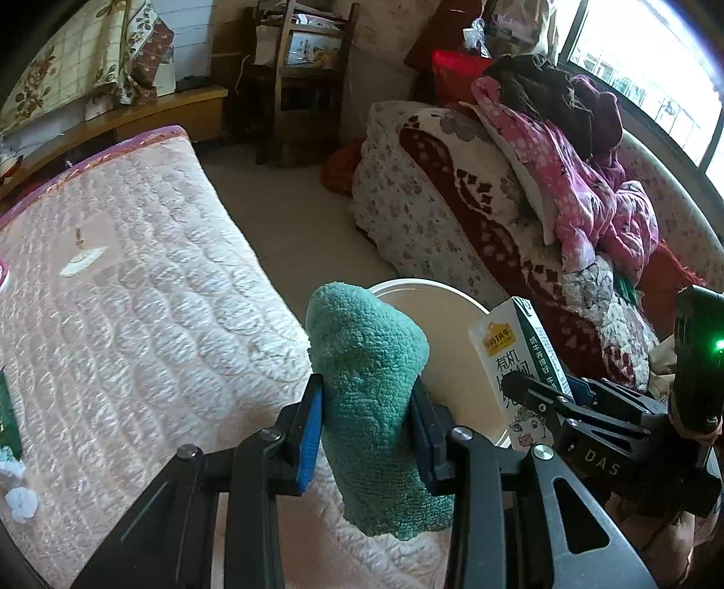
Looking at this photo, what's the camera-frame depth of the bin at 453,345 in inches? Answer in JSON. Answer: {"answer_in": 17.5}
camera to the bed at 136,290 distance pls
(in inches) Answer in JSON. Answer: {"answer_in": 7.3}
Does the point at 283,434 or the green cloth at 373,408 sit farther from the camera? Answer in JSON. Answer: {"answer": "green cloth at 373,408"}
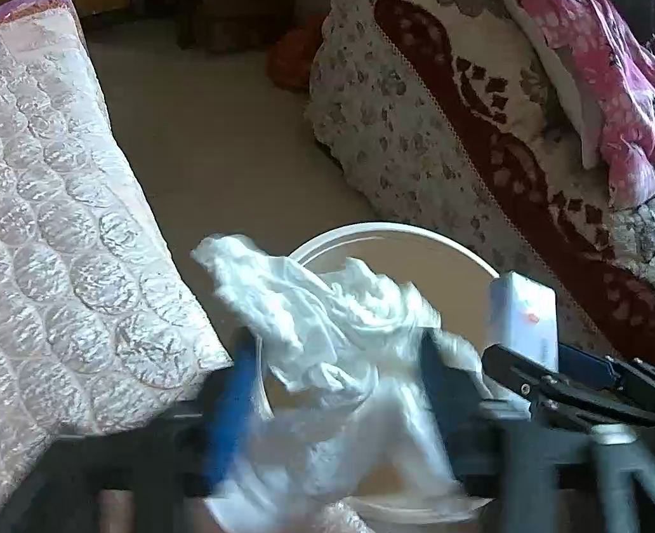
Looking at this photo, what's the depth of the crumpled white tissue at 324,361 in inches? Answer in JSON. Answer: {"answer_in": 4.7}
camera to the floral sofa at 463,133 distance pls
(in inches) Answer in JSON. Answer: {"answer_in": 21.4}
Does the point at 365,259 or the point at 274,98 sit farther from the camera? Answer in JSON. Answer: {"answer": "point at 274,98"}
